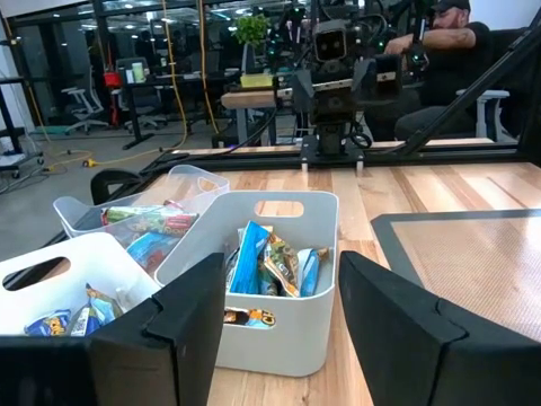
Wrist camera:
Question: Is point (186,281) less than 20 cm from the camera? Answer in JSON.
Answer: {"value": true}

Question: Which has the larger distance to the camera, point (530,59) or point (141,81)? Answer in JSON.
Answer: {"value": "point (141,81)"}

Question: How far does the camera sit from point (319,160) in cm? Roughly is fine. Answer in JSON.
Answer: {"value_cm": 72}

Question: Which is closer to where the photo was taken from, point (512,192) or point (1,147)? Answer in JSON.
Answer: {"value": "point (512,192)"}

